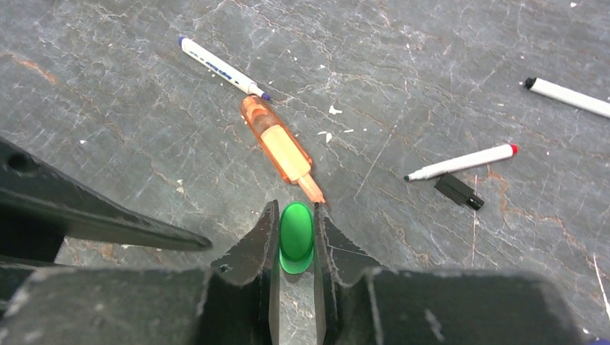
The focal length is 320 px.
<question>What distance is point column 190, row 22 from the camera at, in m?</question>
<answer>0.32 metres.</answer>
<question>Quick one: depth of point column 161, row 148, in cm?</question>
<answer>27 centimetres.</answer>
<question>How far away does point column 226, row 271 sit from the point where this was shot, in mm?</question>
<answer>73 millimetres.</answer>
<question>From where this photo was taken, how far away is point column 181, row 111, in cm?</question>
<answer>28 centimetres.</answer>
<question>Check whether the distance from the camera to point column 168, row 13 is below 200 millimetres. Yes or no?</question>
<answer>No.</answer>
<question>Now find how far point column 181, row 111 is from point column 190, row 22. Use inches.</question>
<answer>4 inches.</answer>
